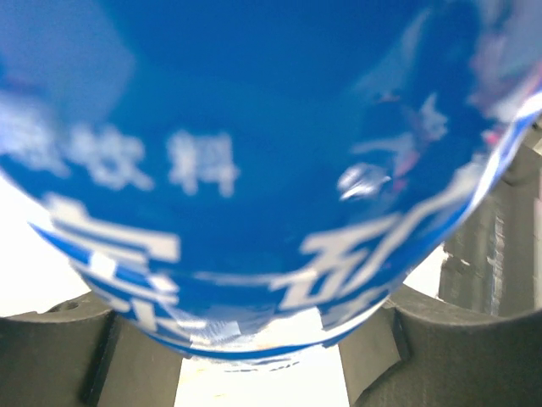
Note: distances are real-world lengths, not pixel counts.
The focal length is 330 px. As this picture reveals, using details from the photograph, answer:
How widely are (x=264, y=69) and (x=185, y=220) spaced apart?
0.02m

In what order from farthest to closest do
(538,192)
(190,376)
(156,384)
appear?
(538,192), (190,376), (156,384)

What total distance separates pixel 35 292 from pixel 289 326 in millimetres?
209

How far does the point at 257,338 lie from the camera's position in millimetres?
69

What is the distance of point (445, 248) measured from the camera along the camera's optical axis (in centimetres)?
32.5

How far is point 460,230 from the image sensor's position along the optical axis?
337 mm

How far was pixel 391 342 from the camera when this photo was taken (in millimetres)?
73

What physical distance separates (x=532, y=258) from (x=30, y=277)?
18.21 inches

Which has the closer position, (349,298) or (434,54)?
(434,54)

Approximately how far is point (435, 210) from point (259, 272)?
0.03 meters

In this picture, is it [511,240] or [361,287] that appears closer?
[361,287]

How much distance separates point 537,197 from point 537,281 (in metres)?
0.10

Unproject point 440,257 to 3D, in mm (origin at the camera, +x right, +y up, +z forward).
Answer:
(170, -49, 318)

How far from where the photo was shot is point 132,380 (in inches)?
3.30

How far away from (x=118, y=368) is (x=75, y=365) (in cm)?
1.6

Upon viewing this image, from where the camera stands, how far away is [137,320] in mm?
68

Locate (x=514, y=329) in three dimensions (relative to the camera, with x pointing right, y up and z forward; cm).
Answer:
(3.1, -1.5, 4.1)

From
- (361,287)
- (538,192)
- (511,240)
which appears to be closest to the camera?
(361,287)

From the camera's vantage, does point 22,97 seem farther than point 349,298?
No

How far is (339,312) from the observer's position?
2.63 inches

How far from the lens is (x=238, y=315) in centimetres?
6.1

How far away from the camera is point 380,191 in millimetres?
50

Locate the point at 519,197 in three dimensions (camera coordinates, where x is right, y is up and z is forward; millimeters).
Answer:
(291, 10, 374)
